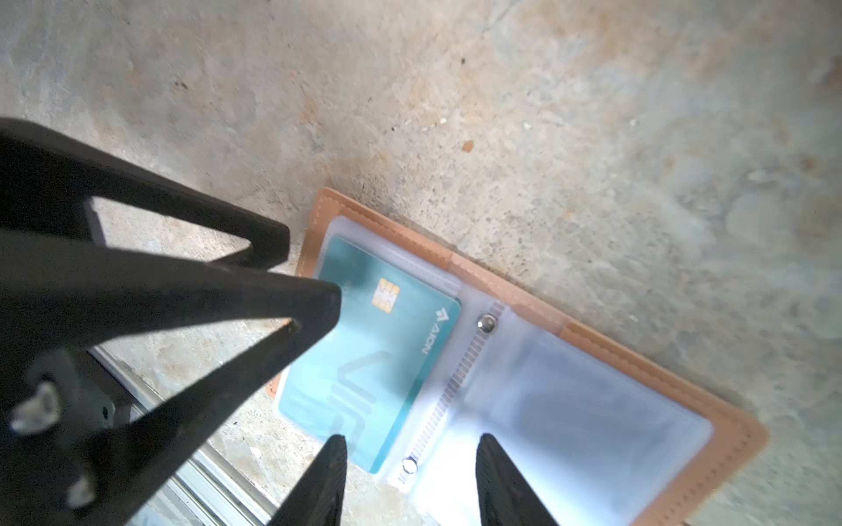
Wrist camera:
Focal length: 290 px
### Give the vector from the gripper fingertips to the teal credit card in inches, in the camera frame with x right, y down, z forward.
(-0.9, -0.4, 1.5)

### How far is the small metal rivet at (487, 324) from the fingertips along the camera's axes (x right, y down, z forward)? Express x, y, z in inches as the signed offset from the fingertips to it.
(1.2, -1.4, 0.6)

